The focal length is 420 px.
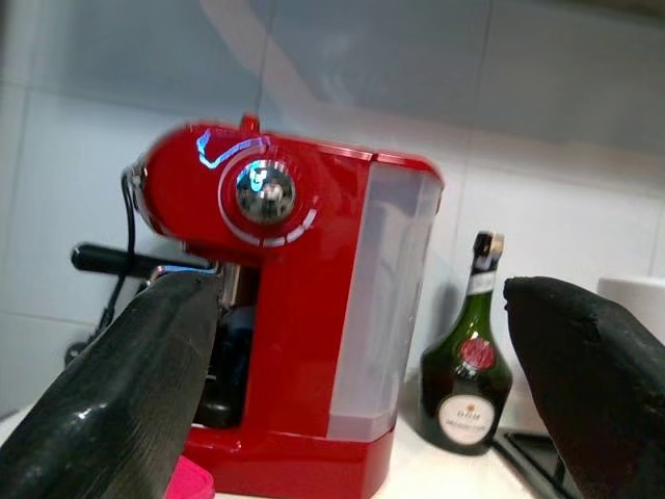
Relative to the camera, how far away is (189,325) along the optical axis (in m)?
0.075

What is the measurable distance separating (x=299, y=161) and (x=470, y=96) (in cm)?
36.2

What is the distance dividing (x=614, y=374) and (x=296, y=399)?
28.7 cm

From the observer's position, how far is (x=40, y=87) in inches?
20.87

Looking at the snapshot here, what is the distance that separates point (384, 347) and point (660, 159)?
54.9 cm

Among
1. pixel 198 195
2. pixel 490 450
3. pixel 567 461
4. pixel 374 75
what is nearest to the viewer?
pixel 567 461

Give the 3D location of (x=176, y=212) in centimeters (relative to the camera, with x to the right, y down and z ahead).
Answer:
(-11.4, -2.3, 30.9)

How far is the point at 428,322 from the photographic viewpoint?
1.824 feet

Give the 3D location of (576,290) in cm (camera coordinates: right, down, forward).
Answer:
(4.7, 0.9, 8.1)

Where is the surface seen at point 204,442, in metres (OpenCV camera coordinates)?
(-0.097, 0.152, 0.319)

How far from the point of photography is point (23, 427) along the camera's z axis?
2.08 inches

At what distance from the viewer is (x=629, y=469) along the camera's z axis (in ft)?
0.204

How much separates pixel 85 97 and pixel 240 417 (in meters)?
0.452

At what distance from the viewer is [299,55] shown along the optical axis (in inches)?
21.80

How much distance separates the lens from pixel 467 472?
16.64 inches

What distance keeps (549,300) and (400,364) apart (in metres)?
0.273

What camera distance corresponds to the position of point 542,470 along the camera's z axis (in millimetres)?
430

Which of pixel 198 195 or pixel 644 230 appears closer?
pixel 198 195

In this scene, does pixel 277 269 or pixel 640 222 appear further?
pixel 640 222

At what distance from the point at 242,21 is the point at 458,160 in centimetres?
33.9

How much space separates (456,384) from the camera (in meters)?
0.452

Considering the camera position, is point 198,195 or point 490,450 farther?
point 490,450

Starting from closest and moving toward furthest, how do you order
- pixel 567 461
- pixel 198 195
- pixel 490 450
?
pixel 567 461 < pixel 198 195 < pixel 490 450
